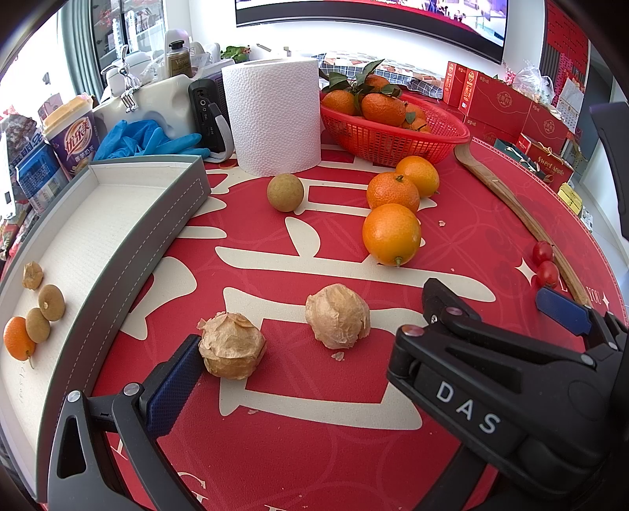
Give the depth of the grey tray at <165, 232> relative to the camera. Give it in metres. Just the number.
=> 0.14
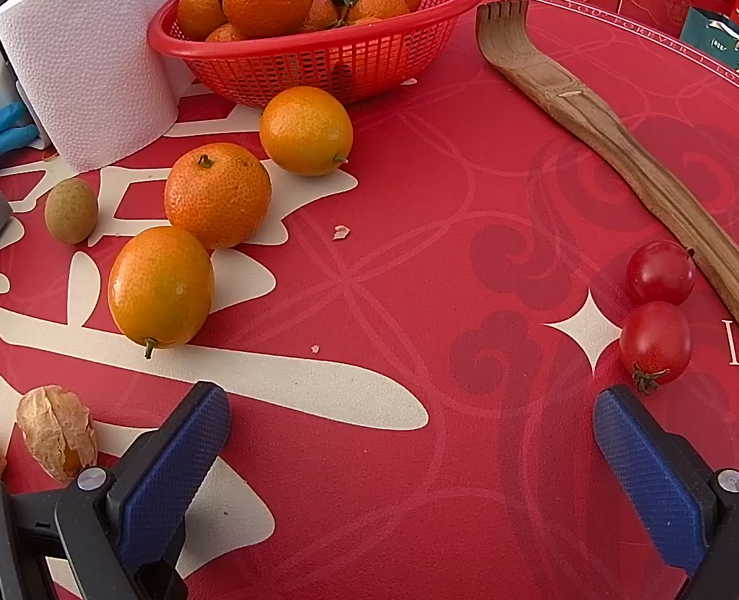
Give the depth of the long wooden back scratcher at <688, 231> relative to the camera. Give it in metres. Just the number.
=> 0.13
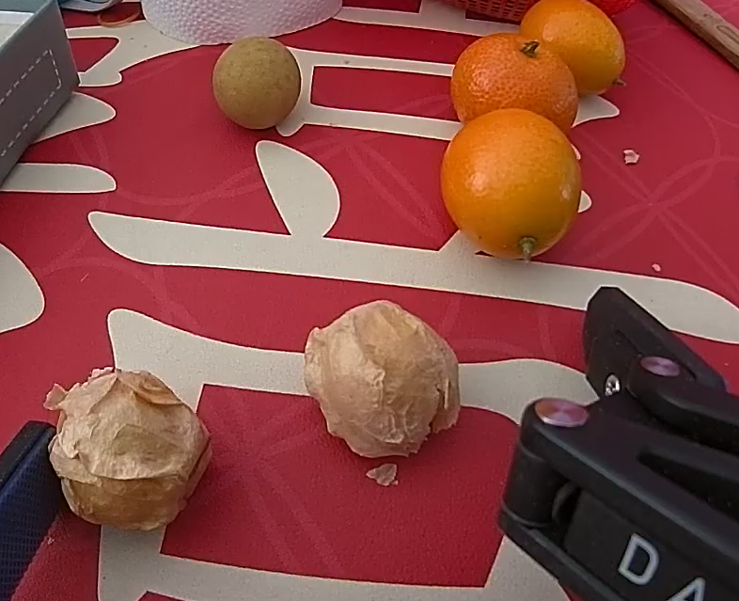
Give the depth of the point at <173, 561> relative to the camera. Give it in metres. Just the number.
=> 0.10
